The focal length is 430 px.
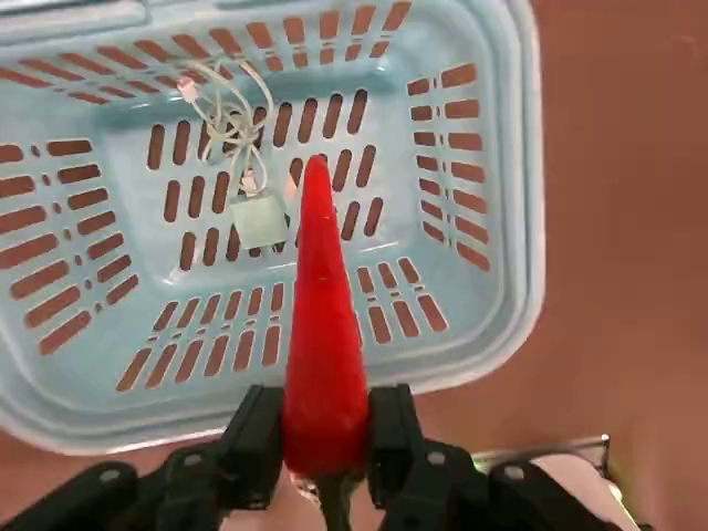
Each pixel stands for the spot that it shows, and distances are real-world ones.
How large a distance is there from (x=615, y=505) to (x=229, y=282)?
1.598 feet

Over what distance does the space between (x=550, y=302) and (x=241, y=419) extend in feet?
1.348

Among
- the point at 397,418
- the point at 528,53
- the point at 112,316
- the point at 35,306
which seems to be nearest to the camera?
the point at 397,418

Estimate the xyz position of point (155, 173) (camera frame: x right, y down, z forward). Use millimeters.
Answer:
(-176, -84, 370)

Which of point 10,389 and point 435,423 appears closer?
point 10,389

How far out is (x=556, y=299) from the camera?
453mm

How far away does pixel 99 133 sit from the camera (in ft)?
1.139

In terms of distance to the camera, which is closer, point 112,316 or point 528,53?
point 528,53

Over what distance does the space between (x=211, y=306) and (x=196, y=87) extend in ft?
0.584

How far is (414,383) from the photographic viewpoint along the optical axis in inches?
10.00

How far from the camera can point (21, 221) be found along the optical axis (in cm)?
26.1

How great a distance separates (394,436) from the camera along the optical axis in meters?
0.110

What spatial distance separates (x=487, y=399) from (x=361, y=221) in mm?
255

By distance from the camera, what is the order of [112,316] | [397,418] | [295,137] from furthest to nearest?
[295,137], [112,316], [397,418]

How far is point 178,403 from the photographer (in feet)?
0.849

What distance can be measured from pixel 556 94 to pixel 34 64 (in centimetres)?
38.7

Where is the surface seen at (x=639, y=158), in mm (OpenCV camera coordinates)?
(274, -108, 411)

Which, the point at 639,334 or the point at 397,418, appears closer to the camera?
the point at 397,418

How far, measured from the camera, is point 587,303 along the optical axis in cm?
45.9

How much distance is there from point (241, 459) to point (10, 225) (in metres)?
0.244

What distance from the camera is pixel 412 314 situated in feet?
1.014

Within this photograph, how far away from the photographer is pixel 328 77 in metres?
0.358

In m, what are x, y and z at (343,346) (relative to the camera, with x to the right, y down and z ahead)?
(-0.004, 0.024, 0.136)
